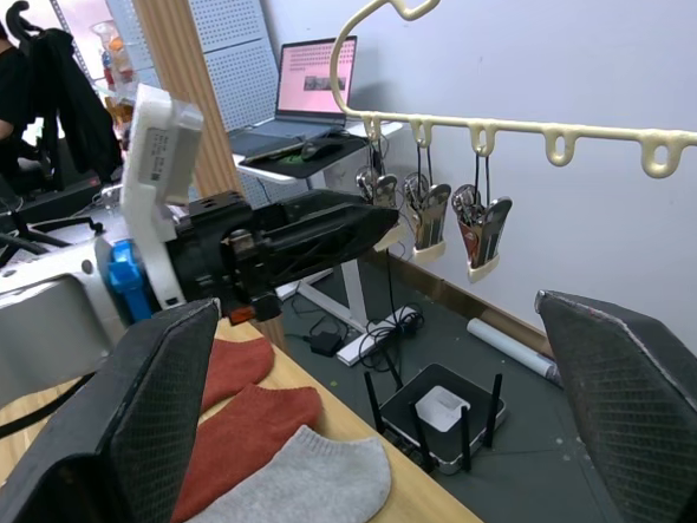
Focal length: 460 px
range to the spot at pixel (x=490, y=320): 57.1 inches
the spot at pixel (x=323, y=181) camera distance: 44.9 inches
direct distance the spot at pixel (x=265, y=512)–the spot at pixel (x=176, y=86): 15.4 inches
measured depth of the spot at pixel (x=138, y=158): 7.0 inches
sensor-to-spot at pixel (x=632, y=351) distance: 2.9 inches
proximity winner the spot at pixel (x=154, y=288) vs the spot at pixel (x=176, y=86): the spot at pixel (x=154, y=288)
